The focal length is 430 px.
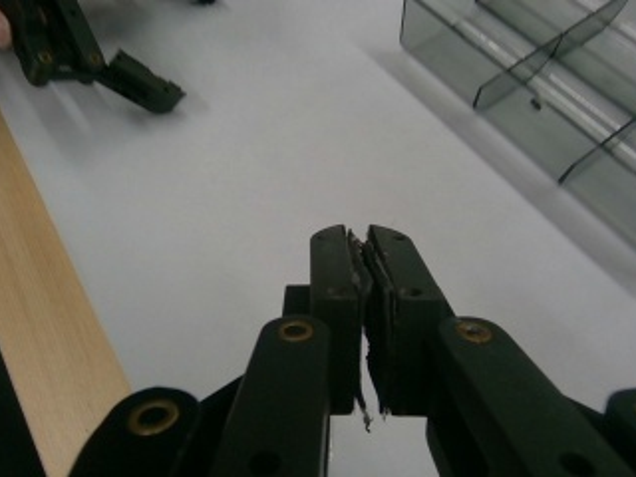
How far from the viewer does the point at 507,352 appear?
0.214 feet

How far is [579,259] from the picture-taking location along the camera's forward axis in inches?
8.02

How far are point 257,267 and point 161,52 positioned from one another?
16.3 cm

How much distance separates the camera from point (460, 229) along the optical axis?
214mm

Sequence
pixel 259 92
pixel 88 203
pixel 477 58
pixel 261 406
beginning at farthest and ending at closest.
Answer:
1. pixel 259 92
2. pixel 88 203
3. pixel 477 58
4. pixel 261 406

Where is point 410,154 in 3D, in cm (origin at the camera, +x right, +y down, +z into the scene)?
(5.0, -4.6, 23.3)

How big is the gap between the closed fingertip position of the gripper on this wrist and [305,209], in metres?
0.12

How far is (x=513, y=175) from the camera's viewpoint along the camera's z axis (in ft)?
0.73

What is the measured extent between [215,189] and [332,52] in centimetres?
11.5

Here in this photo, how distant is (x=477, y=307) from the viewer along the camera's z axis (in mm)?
198

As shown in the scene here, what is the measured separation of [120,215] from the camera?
228 mm

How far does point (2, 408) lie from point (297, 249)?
19.0 centimetres

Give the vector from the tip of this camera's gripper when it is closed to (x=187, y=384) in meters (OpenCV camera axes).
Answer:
(-0.067, 0.059, 0.080)

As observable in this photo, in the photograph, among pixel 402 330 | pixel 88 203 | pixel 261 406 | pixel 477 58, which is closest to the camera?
pixel 261 406

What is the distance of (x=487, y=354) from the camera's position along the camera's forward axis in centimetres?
6.5

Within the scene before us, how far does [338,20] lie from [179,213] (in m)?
0.16

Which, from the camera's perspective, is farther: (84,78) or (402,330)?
(84,78)

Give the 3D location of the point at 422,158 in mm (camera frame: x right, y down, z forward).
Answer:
(56, -43, 232)

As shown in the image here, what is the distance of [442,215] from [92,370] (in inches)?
7.48

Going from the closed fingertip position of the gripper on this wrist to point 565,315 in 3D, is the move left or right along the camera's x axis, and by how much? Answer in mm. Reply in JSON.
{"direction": "right", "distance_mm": 102}

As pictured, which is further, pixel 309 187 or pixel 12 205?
pixel 12 205

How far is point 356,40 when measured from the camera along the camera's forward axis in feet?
0.88

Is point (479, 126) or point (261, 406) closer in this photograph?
point (261, 406)

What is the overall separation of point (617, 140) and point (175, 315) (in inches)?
9.60

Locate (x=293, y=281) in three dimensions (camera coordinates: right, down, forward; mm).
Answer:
(-12, 21, 208)

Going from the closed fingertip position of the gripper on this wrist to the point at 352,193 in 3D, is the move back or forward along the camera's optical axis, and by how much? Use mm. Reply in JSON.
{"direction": "forward", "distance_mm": 114}

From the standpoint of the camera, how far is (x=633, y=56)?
0.25 metres
